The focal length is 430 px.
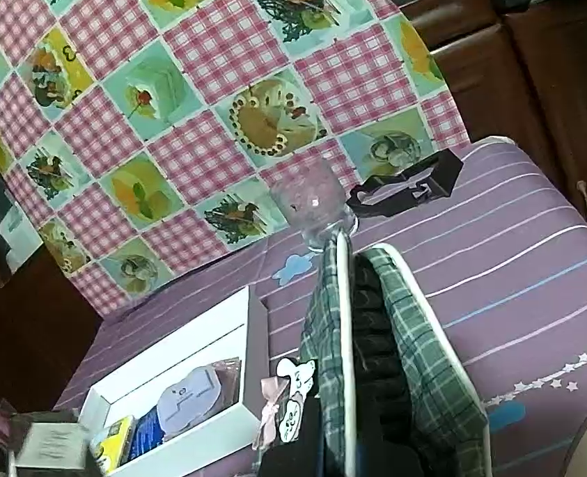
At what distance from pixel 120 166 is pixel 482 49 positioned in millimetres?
558

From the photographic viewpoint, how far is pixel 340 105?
1.809 ft

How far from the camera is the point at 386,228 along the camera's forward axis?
0.49 metres

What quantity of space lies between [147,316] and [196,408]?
1.464 feet

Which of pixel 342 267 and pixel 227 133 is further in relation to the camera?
pixel 227 133

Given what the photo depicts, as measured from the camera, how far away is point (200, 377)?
0.35m

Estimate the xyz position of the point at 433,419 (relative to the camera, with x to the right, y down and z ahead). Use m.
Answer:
(0.038, 0.049, 0.106)

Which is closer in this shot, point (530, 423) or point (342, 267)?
point (342, 267)

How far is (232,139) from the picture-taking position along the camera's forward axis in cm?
59.0

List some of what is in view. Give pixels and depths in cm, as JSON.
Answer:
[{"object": "plaid pouch", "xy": [410, 359], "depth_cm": 12.2}]

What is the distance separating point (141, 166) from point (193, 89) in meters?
0.16

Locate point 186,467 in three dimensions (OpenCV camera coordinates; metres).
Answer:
(-0.093, 0.185, 0.311)

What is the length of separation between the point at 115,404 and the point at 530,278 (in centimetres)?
51.3

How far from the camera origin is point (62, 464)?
102 millimetres

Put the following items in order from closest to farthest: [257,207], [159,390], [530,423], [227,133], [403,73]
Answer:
[530,423] → [159,390] → [403,73] → [227,133] → [257,207]

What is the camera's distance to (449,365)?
0.11 metres

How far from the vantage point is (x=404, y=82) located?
527 millimetres

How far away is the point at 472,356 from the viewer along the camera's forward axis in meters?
0.26
